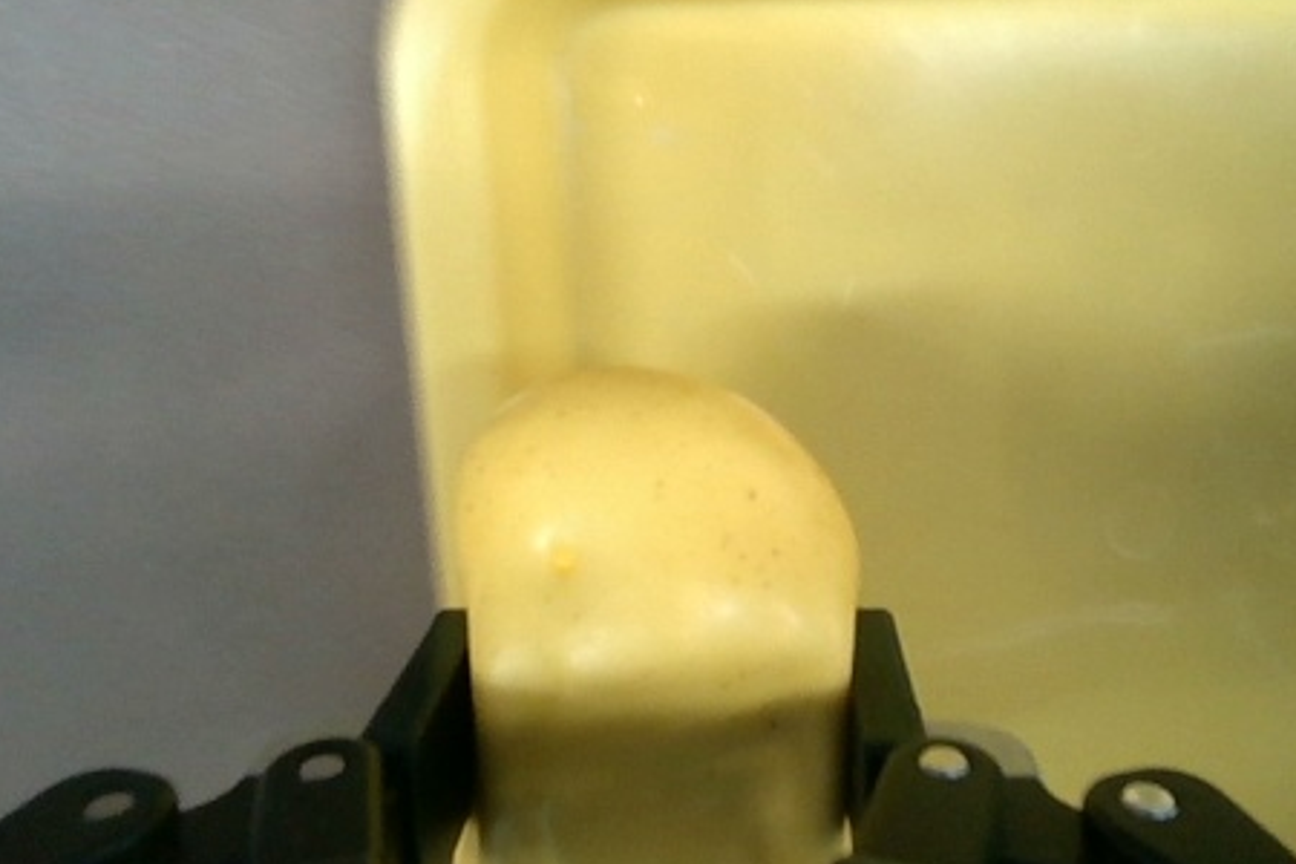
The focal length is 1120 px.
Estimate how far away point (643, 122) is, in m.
0.214
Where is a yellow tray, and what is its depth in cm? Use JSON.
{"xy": [1159, 188], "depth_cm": 21.8}
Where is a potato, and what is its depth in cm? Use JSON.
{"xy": [652, 548], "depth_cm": 14.2}
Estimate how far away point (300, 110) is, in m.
0.213
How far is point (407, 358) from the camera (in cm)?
22.3
